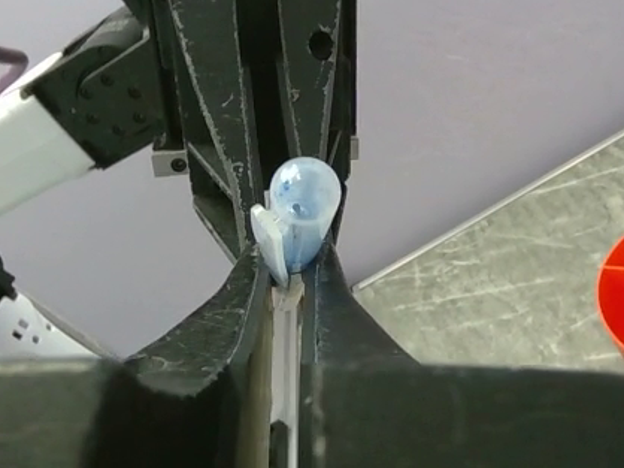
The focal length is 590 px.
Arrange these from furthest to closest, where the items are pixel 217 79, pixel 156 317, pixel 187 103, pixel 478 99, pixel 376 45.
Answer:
pixel 156 317 > pixel 478 99 > pixel 376 45 > pixel 187 103 > pixel 217 79

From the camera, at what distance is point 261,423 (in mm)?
92

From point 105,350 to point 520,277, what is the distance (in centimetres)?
58.9

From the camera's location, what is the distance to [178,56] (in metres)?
0.179

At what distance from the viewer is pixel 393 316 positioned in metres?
0.684

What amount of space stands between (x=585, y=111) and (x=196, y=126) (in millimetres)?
605

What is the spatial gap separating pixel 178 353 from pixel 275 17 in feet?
0.401

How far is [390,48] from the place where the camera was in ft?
2.035

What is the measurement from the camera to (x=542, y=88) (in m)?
0.653

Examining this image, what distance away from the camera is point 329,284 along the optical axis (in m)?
0.113

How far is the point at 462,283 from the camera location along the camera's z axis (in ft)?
2.120

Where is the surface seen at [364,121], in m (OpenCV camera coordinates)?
(0.061, -0.130, 0.670)

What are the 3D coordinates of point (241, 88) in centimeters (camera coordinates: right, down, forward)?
(-2.1, -4.2, 16.9)

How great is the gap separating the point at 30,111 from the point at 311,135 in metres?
0.191

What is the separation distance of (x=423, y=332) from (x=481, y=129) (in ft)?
0.806

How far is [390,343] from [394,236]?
69.6 cm

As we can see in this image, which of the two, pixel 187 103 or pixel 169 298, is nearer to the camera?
pixel 187 103

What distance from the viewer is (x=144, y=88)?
27.4cm

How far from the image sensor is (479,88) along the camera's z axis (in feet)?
2.138

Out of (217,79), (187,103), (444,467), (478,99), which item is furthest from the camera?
(478,99)

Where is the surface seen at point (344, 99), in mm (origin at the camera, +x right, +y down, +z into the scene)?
(11, -47, 204)

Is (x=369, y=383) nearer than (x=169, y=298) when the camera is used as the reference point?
Yes

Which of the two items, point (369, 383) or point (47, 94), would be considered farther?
point (47, 94)
